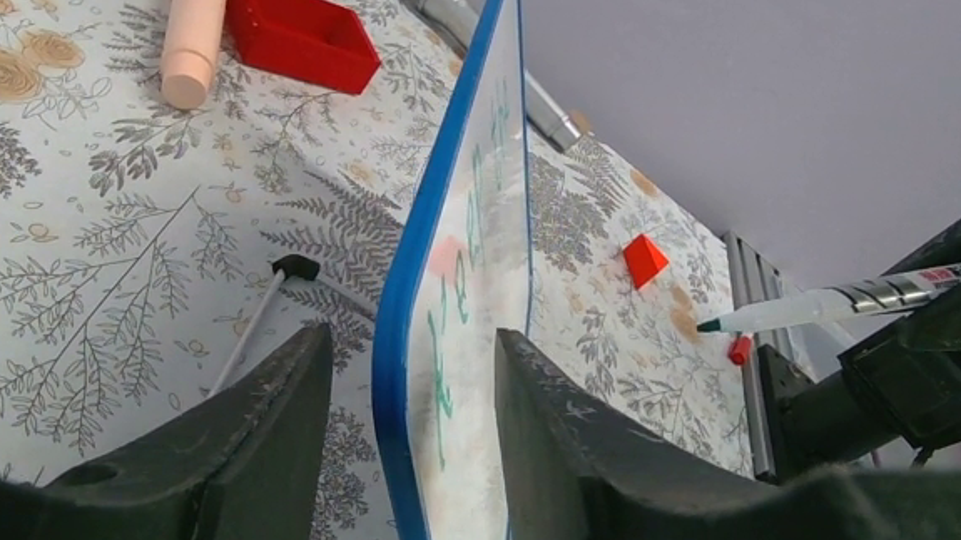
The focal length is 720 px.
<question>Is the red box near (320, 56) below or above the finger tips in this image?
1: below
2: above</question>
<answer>2</answer>
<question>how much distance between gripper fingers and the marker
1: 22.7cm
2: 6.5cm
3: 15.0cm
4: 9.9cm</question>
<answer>3</answer>
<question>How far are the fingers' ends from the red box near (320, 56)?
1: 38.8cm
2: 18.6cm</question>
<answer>1</answer>
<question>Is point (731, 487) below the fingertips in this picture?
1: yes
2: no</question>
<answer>1</answer>
